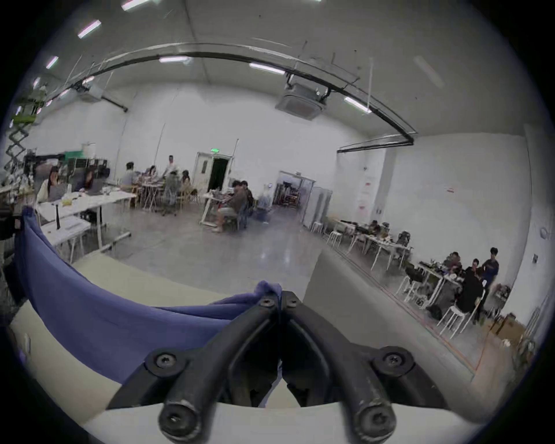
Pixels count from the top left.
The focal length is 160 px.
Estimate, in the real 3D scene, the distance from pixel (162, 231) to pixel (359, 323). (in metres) Approx. 3.61 m.
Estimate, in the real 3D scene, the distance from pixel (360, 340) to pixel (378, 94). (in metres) Approx. 6.25 m.
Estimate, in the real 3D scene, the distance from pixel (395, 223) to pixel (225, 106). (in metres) Approx. 8.68 m.
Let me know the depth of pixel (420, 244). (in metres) Approx. 4.44 m.
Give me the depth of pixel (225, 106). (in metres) Approx. 5.51 m.
